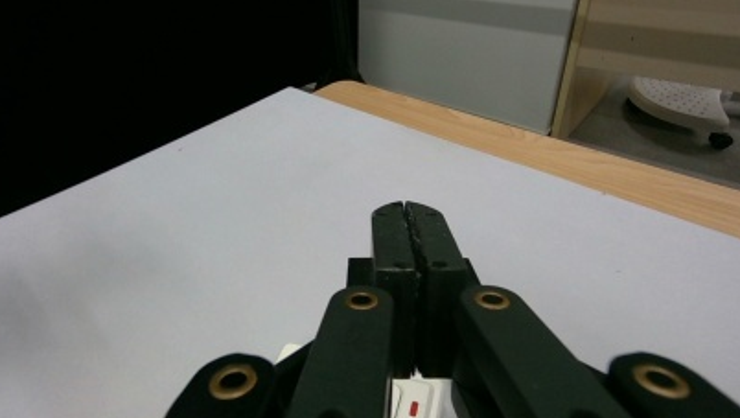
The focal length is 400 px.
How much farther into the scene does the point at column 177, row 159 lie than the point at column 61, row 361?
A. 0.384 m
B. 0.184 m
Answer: B
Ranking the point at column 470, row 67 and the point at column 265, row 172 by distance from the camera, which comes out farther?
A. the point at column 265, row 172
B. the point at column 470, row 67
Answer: B
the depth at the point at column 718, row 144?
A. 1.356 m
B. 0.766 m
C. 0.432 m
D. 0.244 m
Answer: A
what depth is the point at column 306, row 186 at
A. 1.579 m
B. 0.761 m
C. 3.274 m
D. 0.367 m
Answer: D
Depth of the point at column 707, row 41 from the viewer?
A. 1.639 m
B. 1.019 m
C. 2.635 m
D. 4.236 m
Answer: B
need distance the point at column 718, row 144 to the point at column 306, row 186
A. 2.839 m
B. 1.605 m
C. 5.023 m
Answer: B
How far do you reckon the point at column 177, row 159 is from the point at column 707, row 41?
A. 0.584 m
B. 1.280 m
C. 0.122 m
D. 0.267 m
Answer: B
